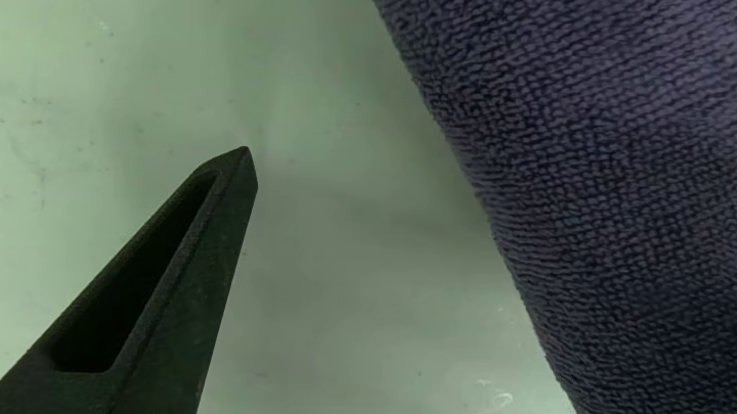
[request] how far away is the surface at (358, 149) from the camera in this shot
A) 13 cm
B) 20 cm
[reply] A
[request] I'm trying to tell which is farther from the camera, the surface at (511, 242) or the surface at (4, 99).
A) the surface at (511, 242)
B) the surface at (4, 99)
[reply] B
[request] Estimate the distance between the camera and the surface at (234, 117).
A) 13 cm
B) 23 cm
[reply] A
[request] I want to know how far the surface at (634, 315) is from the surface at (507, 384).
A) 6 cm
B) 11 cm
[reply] A
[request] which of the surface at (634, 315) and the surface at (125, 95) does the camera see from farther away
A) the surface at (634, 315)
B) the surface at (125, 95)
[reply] B
